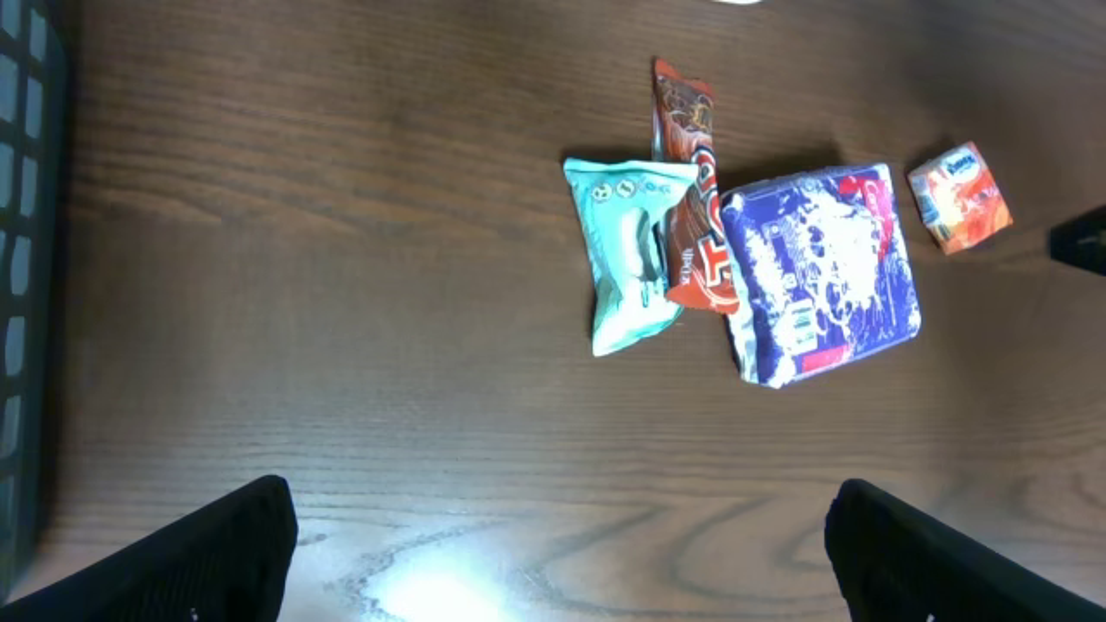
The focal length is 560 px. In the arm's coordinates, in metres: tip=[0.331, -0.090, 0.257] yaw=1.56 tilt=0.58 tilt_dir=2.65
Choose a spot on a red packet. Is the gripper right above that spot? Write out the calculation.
Red packet: pixel (700, 273)
Spot straight below the gripper: (430, 386)
Gap right in the picture ≈ 0.152 m
Gap up in the picture ≈ 0.071 m
Picture right, in the arm's axes = (cos(yaw), sin(yaw)) = (cos(1.56), sin(1.56)) = (0.011, 1.000)
Picture up, in the arm's axes = (-sin(yaw), cos(yaw)) = (-1.000, 0.011)
Move = gap right × picture right + gap up × picture up = 0.152 × (0.011, 1.000) + 0.071 × (-1.000, 0.011) = (-0.069, 0.153) m
Goal = tip + move = (0.331, -0.090) + (-0.069, 0.153) = (0.262, 0.063) m
Length of the move = √((-0.069)² + 0.153²) = 0.168 m
Lined up (within 0.02 m)? 0.168 ≥ 0.02, so no
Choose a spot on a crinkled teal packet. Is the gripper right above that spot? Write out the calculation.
Crinkled teal packet: pixel (628, 192)
Spot straight below the gripper: (430, 386)
Gap right in the picture ≈ 0.113 m
Gap up in the picture ≈ 0.121 m
Picture right, in the arm's axes = (cos(yaw), sin(yaw)) = (cos(1.56), sin(1.56)) = (0.011, 1.000)
Picture up, in the arm's axes = (-sin(yaw), cos(yaw)) = (-1.000, 0.011)
Move = gap right × picture right + gap up × picture up = 0.113 × (0.011, 1.000) + 0.121 × (-1.000, 0.011) = (-0.120, 0.114) m
Goal = tip + move = (0.331, -0.090) + (-0.120, 0.114) = (0.211, 0.024) m
Length of the move = √((-0.120)² + 0.114²) = 0.166 m
Lined up (within 0.02 m)? 0.166 ≥ 0.02, so no
